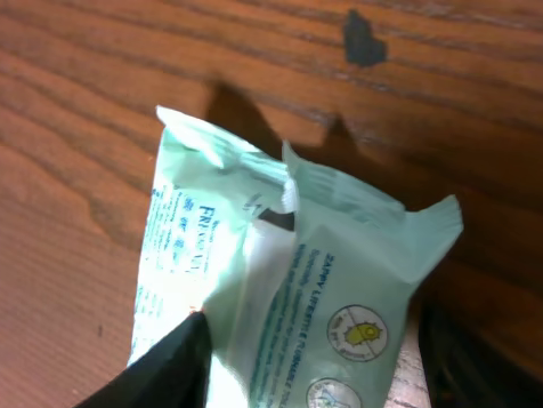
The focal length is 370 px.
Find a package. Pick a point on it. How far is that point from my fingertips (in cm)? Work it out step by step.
Where the fingertips would meet: pixel (305, 340), depth: about 9.5 cm
Package: pixel (284, 249), depth: about 8.1 cm
Forward = object depth - fingertip depth = 8.1 - 9.5 = -1.4 cm
Right of the fingertips: about -0.4 cm
Down from the fingertips: about -2.5 cm
Straight-line distance = sqrt(forward^2 + right^2 + down^2) = sqrt((-1.4)^2 + (-0.4)^2 + (-2.5)^2) = 2.9 cm
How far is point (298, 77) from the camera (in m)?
0.103
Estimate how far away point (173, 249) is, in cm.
9.3
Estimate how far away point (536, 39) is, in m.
0.083
